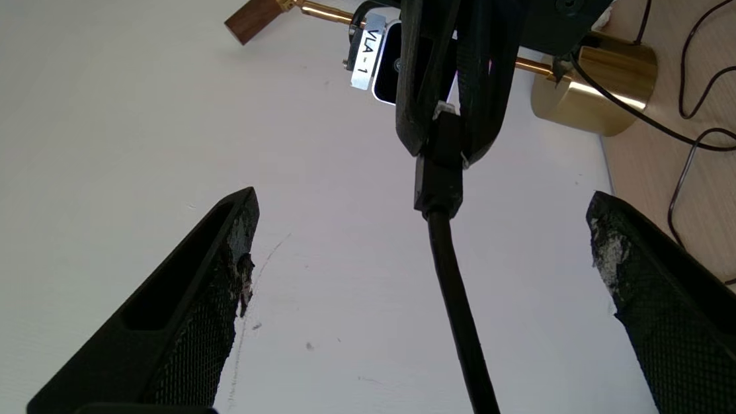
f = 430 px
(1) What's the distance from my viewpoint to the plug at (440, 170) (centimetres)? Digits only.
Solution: 12.8
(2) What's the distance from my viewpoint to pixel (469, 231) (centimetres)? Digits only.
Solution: 47.6
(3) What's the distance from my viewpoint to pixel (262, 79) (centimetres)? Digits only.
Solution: 53.8
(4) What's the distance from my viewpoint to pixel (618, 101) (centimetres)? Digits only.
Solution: 49.8
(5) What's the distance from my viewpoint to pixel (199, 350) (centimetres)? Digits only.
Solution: 7.3
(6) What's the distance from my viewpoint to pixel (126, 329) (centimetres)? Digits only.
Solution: 6.5
